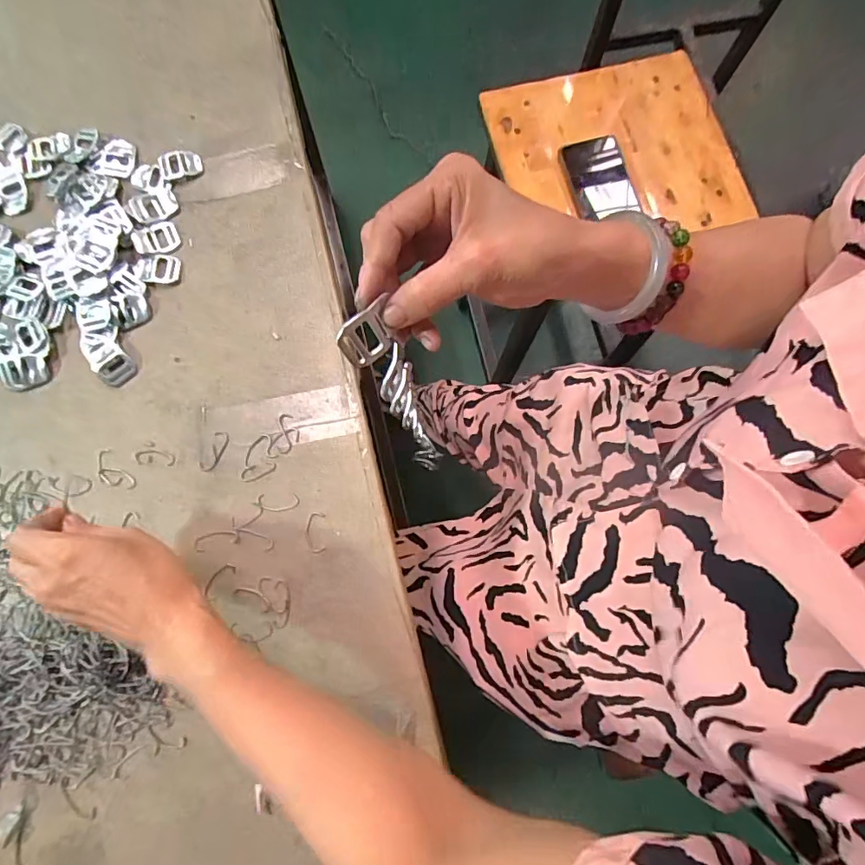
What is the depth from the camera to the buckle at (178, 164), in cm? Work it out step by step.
Edges: (159, 170), (201, 159)
Physical size across the view: about 4.1 cm
Apparent size = sqrt((201 - 159)^2 + (170 - 159)^2) = 43 px
Focal length: about 500 px
Depth = focal length * physical size / apparent size = 500 * 4.1 / 43 = 47.7 cm
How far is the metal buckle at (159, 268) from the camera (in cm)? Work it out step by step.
Edges: (137, 268), (181, 268)
Physical size across the view: about 4.0 cm
Apparent size = 181 - 137 = 44 px
Depth = focal length * physical size / apparent size = 500 * 4.0 / 44 = 45.5 cm
